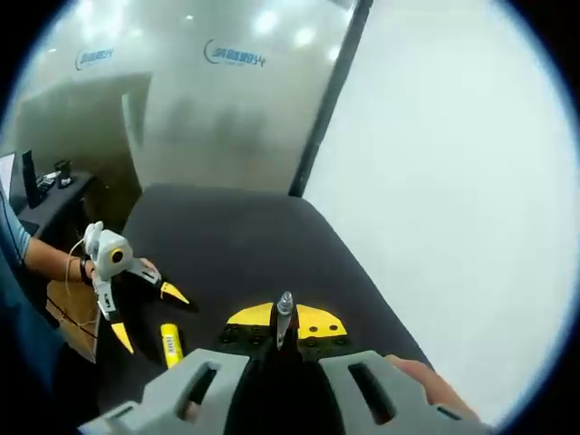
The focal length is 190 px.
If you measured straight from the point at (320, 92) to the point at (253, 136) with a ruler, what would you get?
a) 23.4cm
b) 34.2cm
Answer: b)
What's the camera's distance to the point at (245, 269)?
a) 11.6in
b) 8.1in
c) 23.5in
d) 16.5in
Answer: d)
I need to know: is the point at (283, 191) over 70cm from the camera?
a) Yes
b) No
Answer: a)
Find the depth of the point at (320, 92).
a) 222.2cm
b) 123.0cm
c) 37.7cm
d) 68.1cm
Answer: d)
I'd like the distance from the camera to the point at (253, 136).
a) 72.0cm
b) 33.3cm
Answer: a)
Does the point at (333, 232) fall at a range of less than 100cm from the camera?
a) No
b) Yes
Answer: b)
